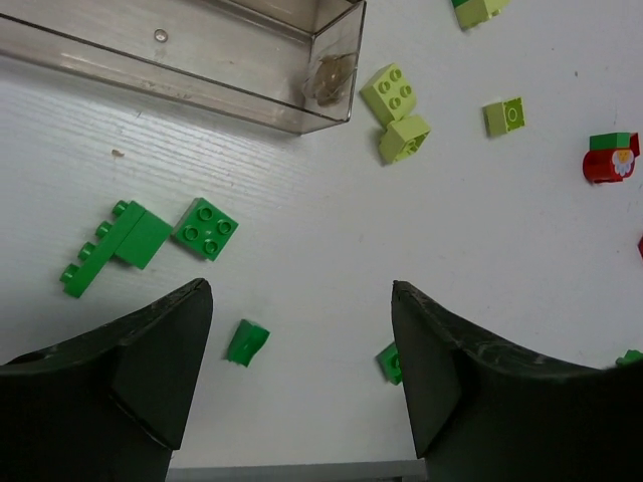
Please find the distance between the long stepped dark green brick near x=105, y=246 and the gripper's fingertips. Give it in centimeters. 13.7 cm
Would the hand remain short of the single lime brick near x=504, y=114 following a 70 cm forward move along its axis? no
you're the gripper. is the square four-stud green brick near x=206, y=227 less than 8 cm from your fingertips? no
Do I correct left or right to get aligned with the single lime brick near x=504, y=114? right
